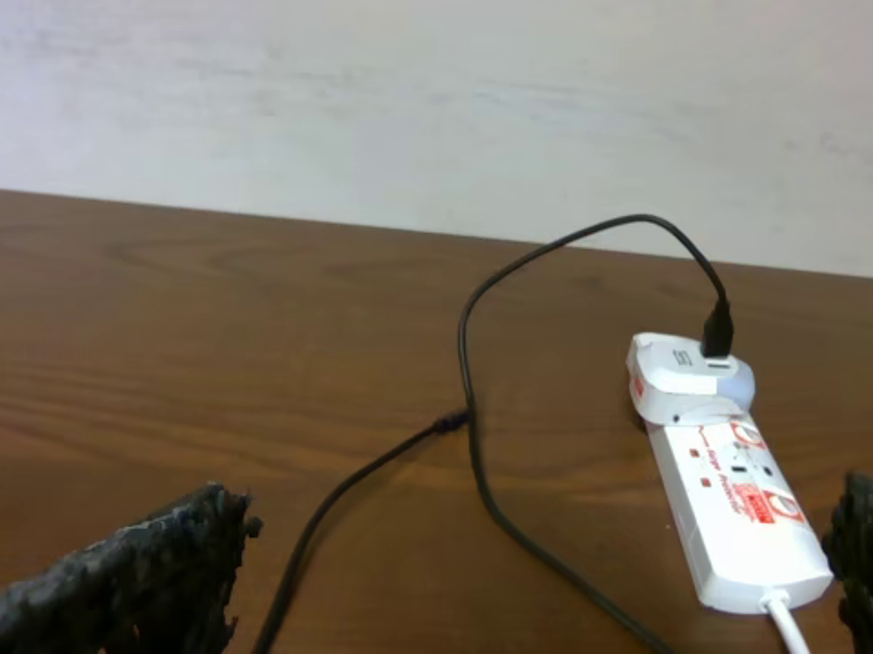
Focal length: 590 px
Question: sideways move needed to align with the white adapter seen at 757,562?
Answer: right 10.7 cm

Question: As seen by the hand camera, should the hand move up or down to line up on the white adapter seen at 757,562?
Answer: down

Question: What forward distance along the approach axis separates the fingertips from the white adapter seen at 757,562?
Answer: 13.0 cm

